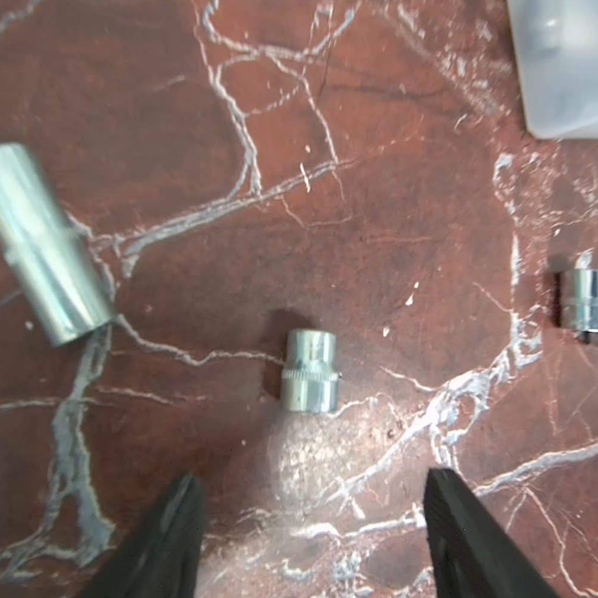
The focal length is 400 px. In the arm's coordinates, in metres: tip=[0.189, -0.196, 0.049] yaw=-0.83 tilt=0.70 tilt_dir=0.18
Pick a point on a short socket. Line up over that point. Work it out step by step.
Short socket: pixel (309, 370)
Going straight down, the gripper lands at: (264, 436)
Error right in the picture: about 0.010 m
Error up in the picture: about 0.021 m
Picture right, in the arm's axes = (cos(yaw), sin(yaw)) = (cos(-0.83), sin(-0.83)) = (0.675, -0.738)
Picture up, in the arm's axes = (-sin(yaw), cos(yaw)) = (0.738, 0.675)
Move = error right * picture right + error up * picture up = 0.010 * (0.675, -0.738) + 0.021 * (0.738, 0.675) = (0.022, 0.007) m
New position = tip + move = (0.189, -0.196) + (0.022, 0.007) = (0.211, -0.189) m
Distance to move = sqrt(0.022^2 + 0.007^2) = 0.023 m
Lined up before the move (within 0.02 m)? 0.023 >= 0.02, so no
